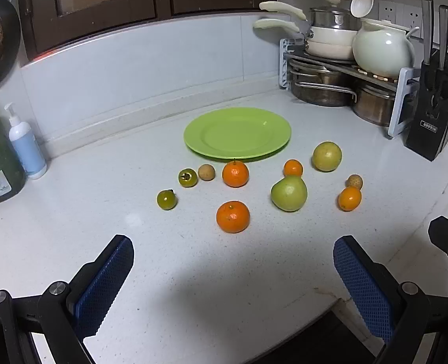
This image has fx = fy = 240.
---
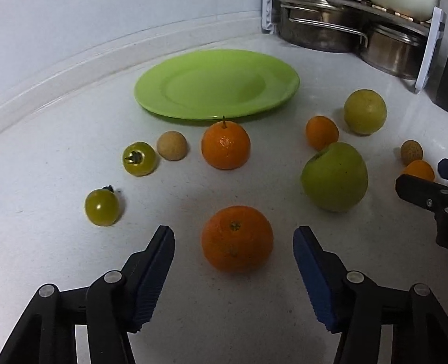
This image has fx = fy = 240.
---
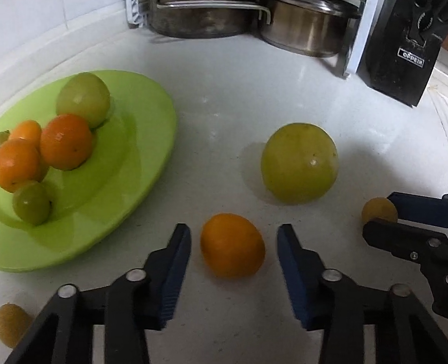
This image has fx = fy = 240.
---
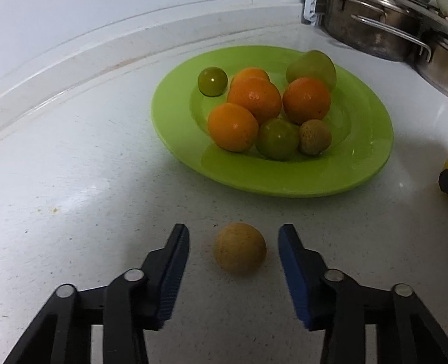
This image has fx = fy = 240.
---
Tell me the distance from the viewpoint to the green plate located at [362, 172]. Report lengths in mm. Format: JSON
{"value_mm": 148}

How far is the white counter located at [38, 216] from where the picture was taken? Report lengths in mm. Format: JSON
{"value_mm": 150}

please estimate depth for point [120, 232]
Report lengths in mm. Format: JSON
{"value_mm": 145}

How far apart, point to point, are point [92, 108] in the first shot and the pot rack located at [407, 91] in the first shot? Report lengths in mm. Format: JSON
{"value_mm": 736}

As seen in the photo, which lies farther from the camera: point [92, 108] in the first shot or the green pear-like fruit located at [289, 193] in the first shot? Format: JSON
{"value": "point [92, 108] in the first shot"}

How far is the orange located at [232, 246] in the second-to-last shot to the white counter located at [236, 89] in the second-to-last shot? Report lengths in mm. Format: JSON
{"value_mm": 182}

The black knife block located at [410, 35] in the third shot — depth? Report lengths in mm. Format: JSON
{"value_mm": 201}

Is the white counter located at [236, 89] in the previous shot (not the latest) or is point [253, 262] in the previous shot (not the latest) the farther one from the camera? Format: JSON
{"value": "white counter located at [236, 89] in the previous shot (not the latest)"}

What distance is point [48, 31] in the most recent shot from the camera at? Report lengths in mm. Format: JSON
{"value_mm": 199}

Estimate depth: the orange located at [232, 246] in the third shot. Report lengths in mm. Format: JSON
{"value_mm": 112}

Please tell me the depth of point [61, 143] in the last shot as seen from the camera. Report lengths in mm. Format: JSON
{"value_mm": 199}

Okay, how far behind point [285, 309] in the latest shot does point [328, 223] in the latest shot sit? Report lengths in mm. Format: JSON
{"value_mm": 30}

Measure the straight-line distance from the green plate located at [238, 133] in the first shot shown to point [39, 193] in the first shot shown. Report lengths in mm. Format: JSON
{"value_mm": 452}

